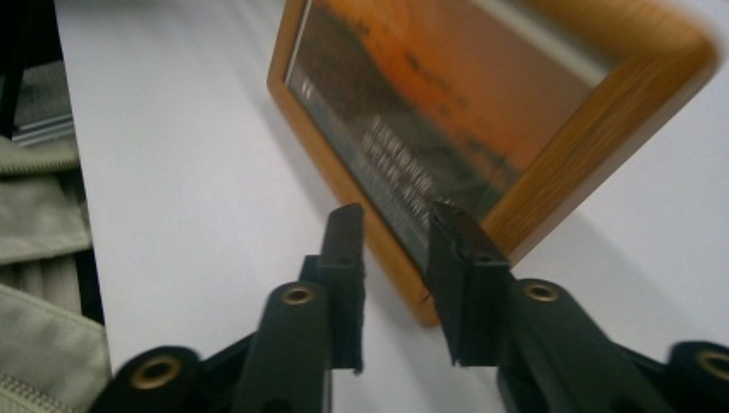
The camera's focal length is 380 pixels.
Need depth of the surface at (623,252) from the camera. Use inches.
7.0 in
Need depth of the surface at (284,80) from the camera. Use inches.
8.2 in
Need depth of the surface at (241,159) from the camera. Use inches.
7.9 in
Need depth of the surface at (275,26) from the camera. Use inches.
10.7 in
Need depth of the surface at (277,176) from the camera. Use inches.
7.7 in
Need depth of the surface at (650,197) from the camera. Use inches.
7.8 in
